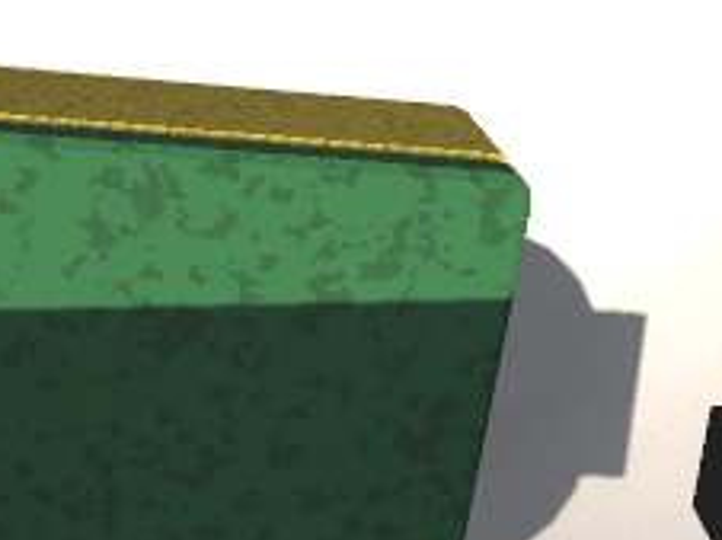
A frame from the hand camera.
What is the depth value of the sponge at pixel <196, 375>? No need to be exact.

13 cm

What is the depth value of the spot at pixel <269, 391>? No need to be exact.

13 cm

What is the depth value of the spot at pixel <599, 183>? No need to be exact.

16 cm

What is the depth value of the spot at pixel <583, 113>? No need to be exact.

16 cm

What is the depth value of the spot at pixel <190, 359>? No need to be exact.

13 cm

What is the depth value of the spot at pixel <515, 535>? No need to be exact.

18 cm

